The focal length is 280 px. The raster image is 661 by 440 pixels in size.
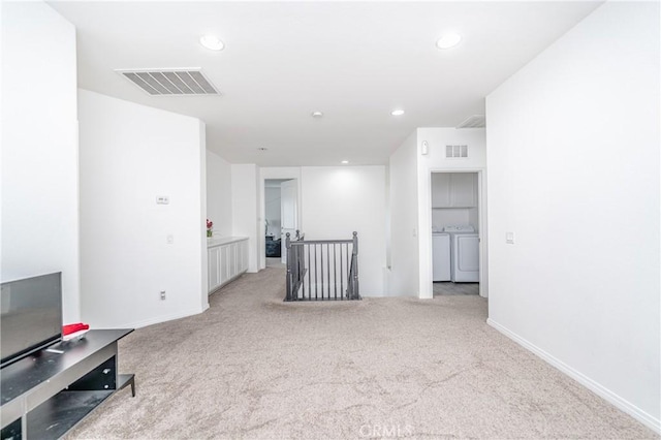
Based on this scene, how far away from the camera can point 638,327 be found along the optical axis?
5.23ft

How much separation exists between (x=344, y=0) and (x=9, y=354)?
261 cm

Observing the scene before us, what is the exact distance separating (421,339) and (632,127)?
2.21 m

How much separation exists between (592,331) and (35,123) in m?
3.72

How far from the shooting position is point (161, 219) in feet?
11.1

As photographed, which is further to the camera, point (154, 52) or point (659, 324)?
point (154, 52)

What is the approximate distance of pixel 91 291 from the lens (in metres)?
2.90

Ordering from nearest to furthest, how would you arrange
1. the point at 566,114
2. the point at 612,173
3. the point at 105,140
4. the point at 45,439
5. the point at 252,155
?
the point at 45,439 → the point at 612,173 → the point at 566,114 → the point at 105,140 → the point at 252,155

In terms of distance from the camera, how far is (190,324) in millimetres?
3256

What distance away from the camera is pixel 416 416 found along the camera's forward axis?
1662 millimetres

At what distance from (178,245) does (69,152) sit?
1845 mm

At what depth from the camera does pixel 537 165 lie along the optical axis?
2.33 metres

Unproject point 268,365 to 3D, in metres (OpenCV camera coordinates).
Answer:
(-0.51, 1.18, 2.29)

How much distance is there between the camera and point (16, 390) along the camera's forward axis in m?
1.24

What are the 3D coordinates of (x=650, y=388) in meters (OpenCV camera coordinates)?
(1.76, 0.93, 1.55)

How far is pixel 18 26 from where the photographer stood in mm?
1604

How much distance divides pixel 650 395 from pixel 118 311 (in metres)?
4.36

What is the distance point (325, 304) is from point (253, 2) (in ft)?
11.2

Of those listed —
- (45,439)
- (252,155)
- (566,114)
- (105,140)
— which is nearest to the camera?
(45,439)

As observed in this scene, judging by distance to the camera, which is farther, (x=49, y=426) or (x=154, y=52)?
(x=154, y=52)

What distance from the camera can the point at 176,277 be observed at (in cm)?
351

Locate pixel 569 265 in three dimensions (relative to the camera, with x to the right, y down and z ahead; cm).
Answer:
(172, 33, 203)

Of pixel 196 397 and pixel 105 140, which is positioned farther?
pixel 105 140
